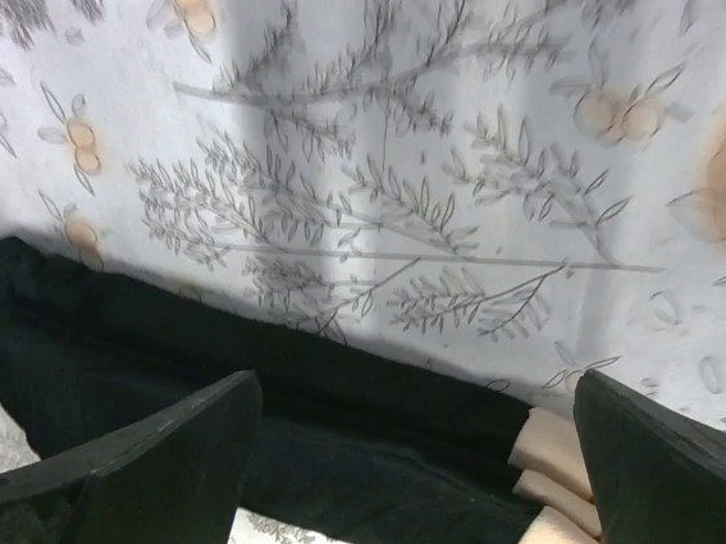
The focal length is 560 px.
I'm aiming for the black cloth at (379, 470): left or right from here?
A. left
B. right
A
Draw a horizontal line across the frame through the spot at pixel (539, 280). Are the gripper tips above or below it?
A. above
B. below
B
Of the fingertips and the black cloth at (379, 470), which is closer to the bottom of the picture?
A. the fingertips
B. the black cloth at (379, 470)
B
